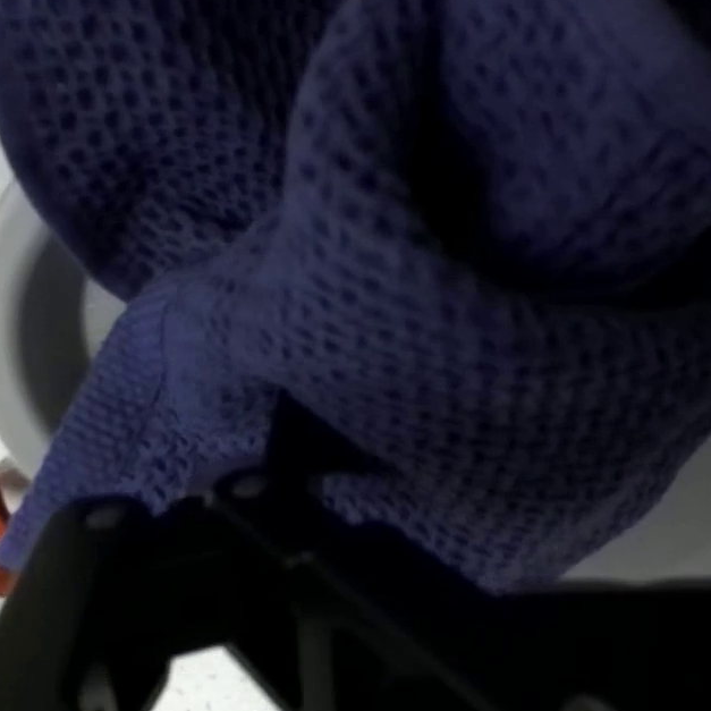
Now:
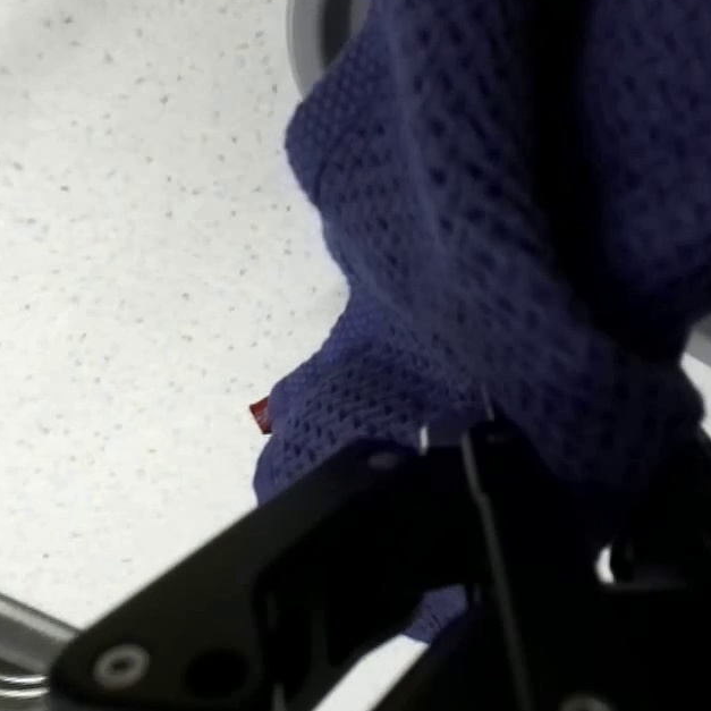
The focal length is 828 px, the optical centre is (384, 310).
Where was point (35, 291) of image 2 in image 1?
out of view
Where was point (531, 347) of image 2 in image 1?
moved
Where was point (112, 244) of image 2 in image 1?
out of view
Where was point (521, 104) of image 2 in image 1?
moved
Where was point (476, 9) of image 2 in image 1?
moved
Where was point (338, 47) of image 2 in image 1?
[58, 359]
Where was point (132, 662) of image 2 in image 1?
on the gripper
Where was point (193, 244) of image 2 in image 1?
out of view
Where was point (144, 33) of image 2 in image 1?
out of view
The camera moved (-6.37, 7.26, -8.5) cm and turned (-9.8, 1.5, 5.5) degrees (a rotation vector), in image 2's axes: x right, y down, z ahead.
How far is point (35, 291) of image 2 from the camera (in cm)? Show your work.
Match in image 1: out of view, so can't triangulate
Depth by eye ≈ 32.0 cm
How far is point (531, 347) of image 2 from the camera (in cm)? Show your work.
Match in image 1: it moved, so can't triangulate
Depth by eye ≈ 11.8 cm
